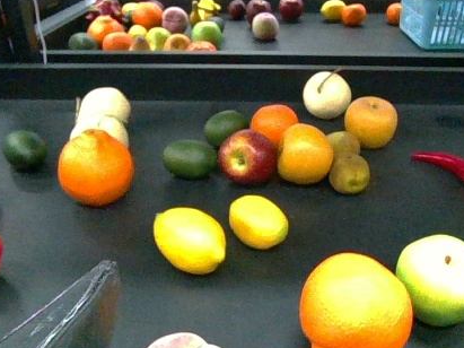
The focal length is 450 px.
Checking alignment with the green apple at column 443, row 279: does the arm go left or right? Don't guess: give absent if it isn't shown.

Right.

